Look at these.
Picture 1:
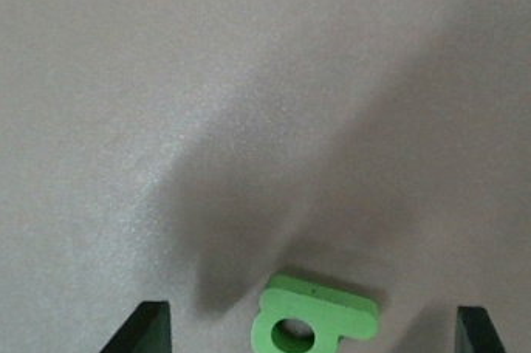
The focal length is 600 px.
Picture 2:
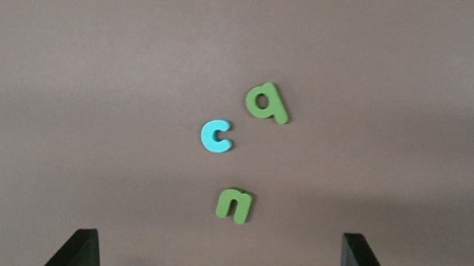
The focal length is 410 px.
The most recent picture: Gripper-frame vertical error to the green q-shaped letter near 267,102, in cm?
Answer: In end-effector coordinates, the vertical delta from the gripper's pointing axis to the green q-shaped letter near 267,102 is 4.5 centimeters up.
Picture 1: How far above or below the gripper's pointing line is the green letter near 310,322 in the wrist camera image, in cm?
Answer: Relative to where the jaws point in the wrist view, the green letter near 310,322 is 0.6 centimeters up.
